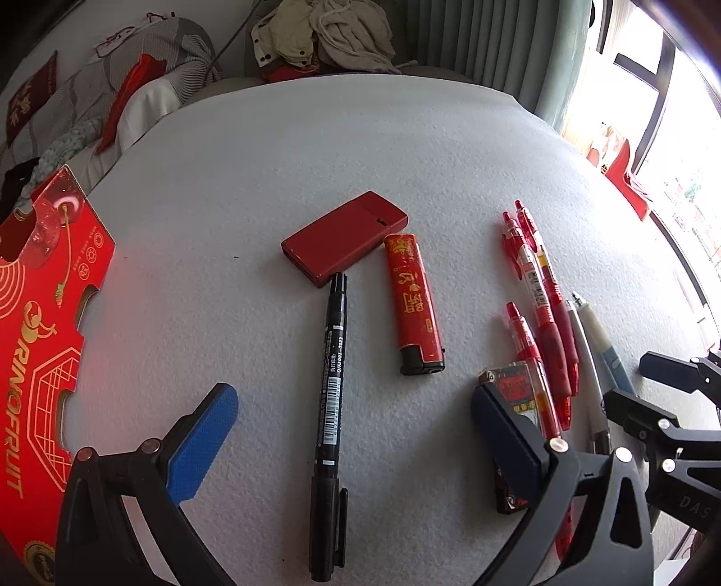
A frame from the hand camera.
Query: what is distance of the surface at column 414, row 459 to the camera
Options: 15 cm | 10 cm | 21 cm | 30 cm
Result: 10 cm
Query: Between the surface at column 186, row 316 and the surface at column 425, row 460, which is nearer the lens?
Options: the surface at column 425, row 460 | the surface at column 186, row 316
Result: the surface at column 425, row 460
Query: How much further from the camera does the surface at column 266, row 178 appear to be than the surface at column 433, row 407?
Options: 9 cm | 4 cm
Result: 9 cm
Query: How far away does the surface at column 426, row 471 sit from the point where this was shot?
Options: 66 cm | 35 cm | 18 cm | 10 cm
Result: 10 cm
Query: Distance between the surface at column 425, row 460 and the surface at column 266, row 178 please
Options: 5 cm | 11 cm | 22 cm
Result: 22 cm
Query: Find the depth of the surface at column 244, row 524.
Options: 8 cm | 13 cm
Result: 8 cm
